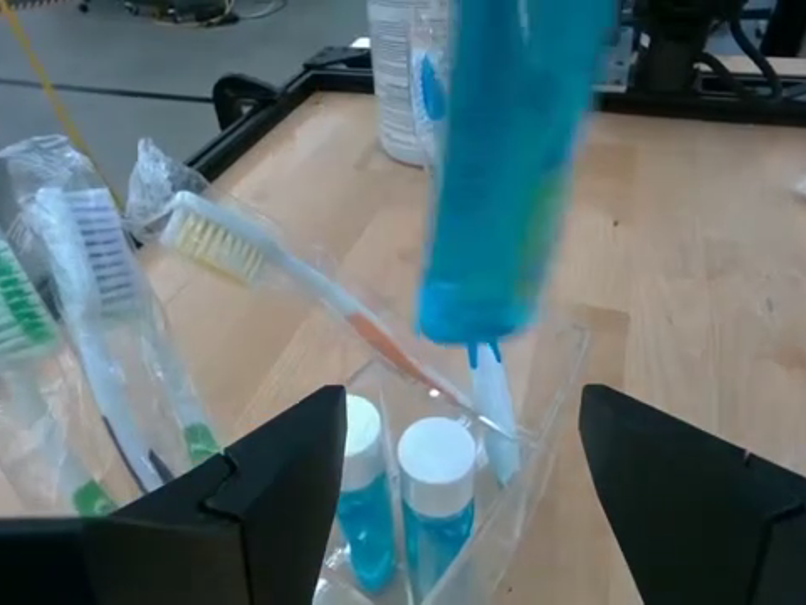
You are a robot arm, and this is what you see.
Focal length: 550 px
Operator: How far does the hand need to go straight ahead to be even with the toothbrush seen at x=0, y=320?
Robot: 0.011 meters ahead.
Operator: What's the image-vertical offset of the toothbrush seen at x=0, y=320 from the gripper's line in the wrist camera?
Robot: A correction of 0.013 meters up.
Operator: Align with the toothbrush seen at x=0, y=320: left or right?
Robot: The answer is left.
